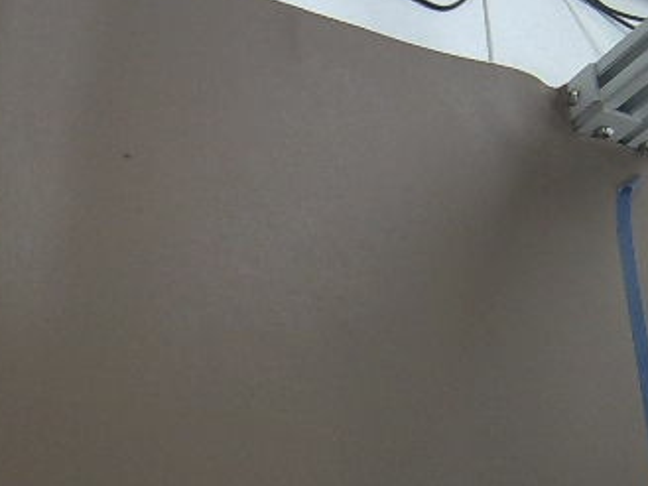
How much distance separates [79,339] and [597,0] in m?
0.604

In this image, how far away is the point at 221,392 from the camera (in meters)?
0.367

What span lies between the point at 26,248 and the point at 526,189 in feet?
0.882

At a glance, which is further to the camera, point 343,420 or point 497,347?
point 497,347

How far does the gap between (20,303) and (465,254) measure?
0.220m

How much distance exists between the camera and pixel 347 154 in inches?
18.03

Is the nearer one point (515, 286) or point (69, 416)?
point (69, 416)

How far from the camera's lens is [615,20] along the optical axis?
0.804 meters

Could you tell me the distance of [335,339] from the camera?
0.404 metres

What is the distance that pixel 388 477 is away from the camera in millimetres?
384

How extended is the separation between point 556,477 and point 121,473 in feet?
0.666

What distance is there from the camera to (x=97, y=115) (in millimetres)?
402

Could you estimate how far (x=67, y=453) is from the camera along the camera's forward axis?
1.072 feet

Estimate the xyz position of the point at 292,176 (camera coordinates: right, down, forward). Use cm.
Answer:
(-1.5, -3.1, 43.6)

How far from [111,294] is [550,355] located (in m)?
0.218

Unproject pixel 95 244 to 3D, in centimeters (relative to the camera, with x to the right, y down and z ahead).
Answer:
(-9.4, 0.1, 37.2)

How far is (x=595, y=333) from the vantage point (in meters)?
0.476

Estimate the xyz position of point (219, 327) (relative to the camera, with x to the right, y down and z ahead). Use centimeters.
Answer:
(-4.4, 3.5, 38.1)

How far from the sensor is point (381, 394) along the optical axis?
402 mm

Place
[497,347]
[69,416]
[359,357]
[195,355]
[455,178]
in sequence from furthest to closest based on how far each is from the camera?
[455,178], [497,347], [359,357], [195,355], [69,416]

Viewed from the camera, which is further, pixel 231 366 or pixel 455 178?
pixel 455 178

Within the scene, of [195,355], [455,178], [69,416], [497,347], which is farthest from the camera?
[455,178]

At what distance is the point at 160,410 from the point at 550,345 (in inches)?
8.04
